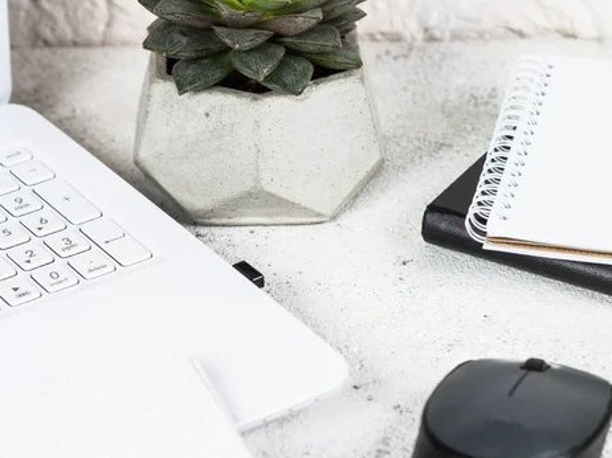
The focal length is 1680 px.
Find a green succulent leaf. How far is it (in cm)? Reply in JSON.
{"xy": [183, 41], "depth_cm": 77.4}
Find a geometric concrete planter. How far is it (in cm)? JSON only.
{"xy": [257, 147], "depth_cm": 78.5}
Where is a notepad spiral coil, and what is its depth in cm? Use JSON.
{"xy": [510, 144], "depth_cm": 81.2}
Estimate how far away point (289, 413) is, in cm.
69.8
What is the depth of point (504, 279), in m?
0.78
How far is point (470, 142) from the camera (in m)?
0.90
